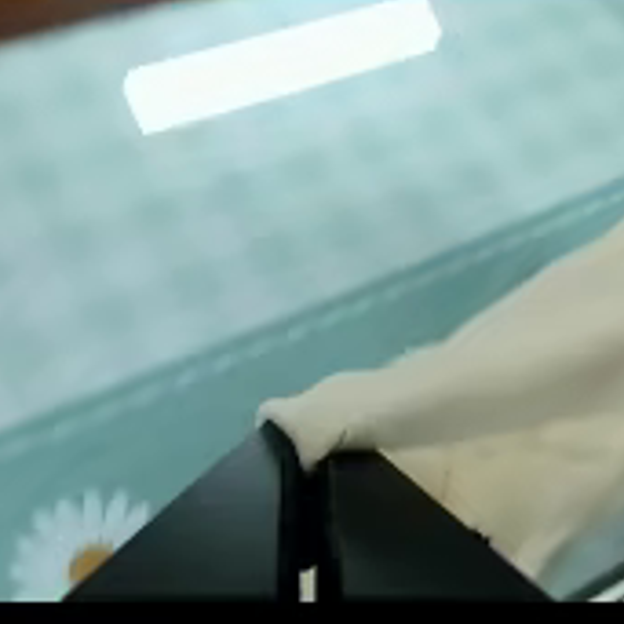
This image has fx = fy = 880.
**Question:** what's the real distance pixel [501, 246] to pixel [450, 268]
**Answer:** About 6.0 cm apart.

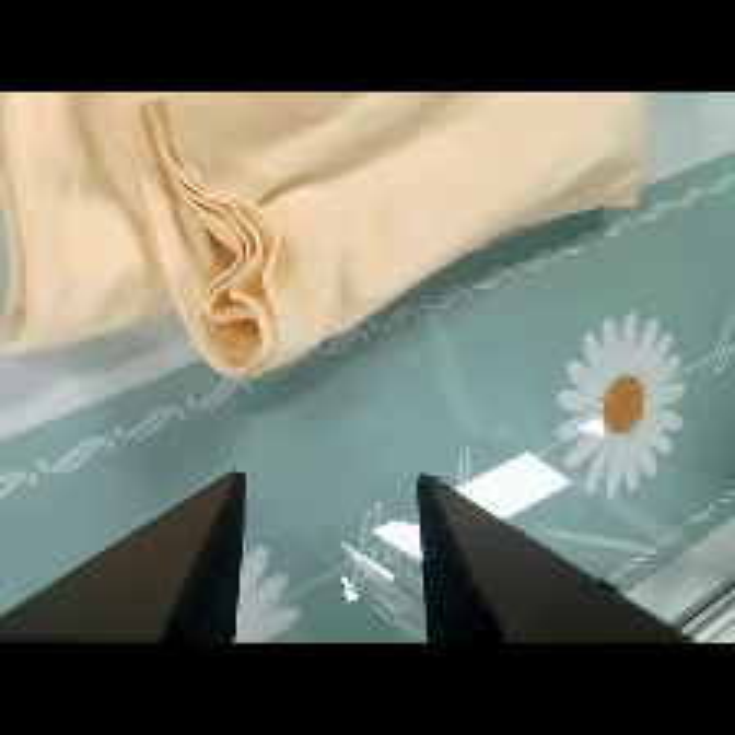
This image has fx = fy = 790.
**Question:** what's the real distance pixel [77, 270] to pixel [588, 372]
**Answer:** About 31.7 cm apart.

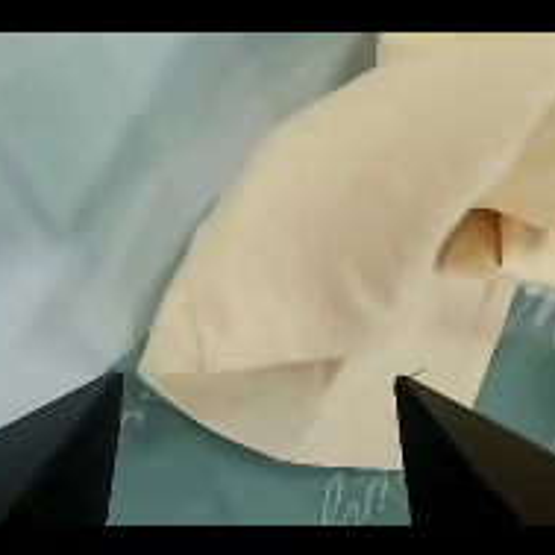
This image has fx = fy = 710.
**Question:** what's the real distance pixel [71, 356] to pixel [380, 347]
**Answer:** About 12.6 cm apart.

